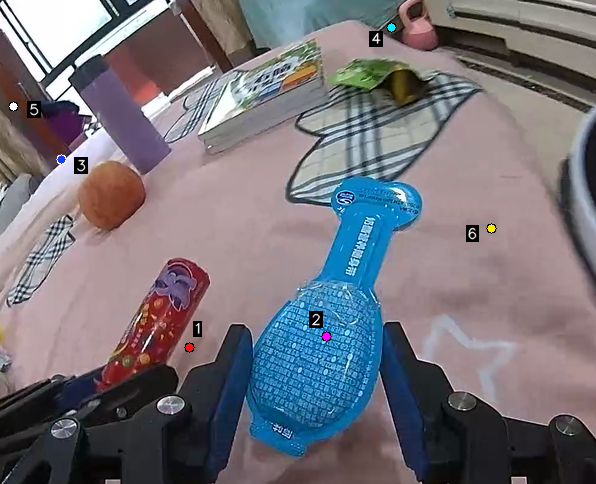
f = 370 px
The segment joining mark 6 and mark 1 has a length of 0.20 meters.
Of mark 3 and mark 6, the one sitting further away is mark 3.
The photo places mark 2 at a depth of 0.11 meters.
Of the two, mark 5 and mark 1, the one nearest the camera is mark 1.
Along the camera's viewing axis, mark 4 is 1.43 meters out.
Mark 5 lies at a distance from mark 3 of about 0.56 meters.
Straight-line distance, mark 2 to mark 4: 1.70 meters.
